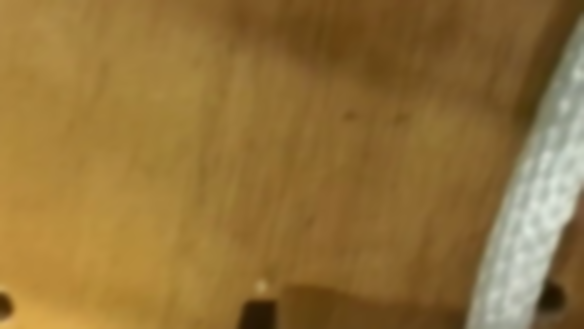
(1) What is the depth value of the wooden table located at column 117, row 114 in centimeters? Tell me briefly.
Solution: Looks like 16.5cm.
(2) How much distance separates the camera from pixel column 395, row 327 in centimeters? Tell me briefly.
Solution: Depth: 16.3cm.
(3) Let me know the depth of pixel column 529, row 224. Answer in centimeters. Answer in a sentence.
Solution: Pixel column 529, row 224 sits about 14.5cm away.
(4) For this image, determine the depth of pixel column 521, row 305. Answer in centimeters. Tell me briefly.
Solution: Somewhere near 15.0cm.
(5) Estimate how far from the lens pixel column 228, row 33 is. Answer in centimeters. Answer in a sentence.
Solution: It's 15.6cm away.
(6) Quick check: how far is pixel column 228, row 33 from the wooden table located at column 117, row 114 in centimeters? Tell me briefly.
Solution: Roughly 3.2cm.
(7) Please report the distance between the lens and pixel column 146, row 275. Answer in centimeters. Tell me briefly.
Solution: Around 17.2cm.
